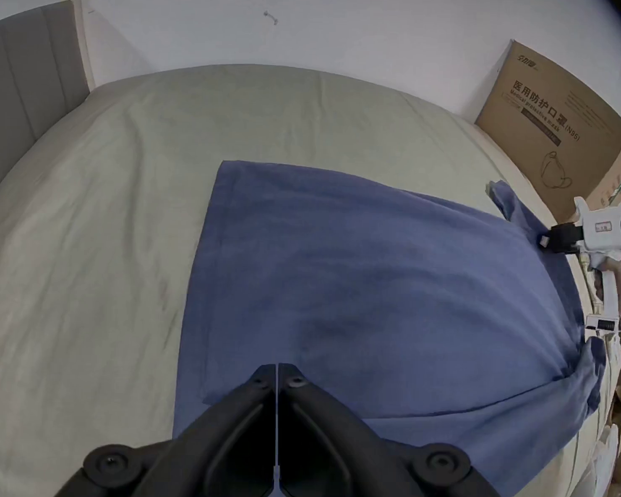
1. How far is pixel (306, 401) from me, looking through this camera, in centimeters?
Maybe 7.2 centimeters.
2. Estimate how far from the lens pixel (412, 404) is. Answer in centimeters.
About 13.4 centimeters.
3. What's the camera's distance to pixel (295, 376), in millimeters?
The camera is 89 millimeters from pixel (295, 376).
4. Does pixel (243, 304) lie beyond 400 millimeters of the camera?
no
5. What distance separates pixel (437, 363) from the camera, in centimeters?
It's roughly 15.5 centimeters from the lens.
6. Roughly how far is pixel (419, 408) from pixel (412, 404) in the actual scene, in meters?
It comes to 0.007 meters.
